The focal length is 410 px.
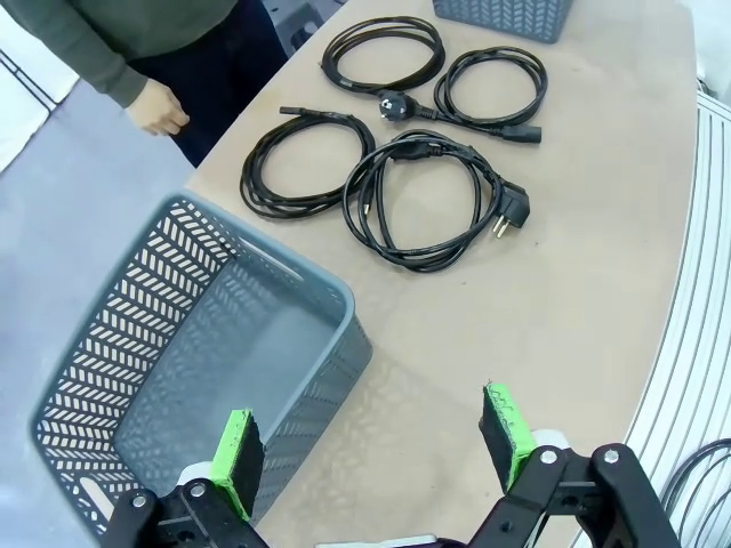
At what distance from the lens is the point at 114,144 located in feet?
5.892

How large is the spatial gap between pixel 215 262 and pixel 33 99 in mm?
3021

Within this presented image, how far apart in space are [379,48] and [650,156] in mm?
403

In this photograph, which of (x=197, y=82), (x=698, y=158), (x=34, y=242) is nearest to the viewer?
(x=698, y=158)

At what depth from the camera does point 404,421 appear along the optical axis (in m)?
0.361

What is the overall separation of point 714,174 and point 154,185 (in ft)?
6.089

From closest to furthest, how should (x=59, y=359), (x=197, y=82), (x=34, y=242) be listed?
1. (x=59, y=359)
2. (x=197, y=82)
3. (x=34, y=242)

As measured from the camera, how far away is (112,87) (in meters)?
0.558

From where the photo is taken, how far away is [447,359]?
373 mm

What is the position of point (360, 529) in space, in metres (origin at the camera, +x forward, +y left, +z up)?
(0.332, 0.004, -0.228)

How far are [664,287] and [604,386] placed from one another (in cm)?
12.4

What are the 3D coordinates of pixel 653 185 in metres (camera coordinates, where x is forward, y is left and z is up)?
(0.382, -0.328, 0.108)

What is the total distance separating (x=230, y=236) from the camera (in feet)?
1.263

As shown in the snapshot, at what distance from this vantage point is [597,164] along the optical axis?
40.6 centimetres

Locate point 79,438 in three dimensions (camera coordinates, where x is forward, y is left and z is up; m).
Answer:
(0.355, 0.315, -0.175)

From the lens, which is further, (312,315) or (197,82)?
(197,82)

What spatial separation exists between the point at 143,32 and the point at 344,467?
72.3cm

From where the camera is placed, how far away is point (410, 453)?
349mm

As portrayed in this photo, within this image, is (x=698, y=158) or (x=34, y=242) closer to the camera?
(x=698, y=158)

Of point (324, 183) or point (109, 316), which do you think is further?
point (324, 183)

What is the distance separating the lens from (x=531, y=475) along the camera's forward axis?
0.083m

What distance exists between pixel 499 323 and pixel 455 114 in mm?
255

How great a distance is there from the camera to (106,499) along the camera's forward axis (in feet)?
1.009
